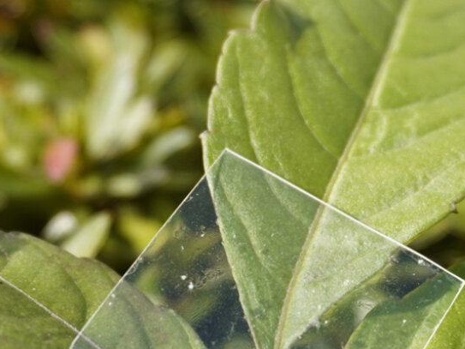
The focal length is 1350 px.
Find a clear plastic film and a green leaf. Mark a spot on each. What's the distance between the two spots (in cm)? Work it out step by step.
Clear plastic film: pixel (266, 322), depth ≈ 14.8 cm
Green leaf: pixel (288, 256), depth ≈ 15.2 cm
Gap across the image ≈ 0.8 cm
Depth gap = 15.2 - 14.8 = 0.4 cm
Total distance = sqrt(gap across the image^2 + depth gap^2) = sqrt(0.8^2 + 0.4^2) = 0.9 cm
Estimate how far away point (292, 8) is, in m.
0.181
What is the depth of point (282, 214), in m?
0.153
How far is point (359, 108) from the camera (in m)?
0.172
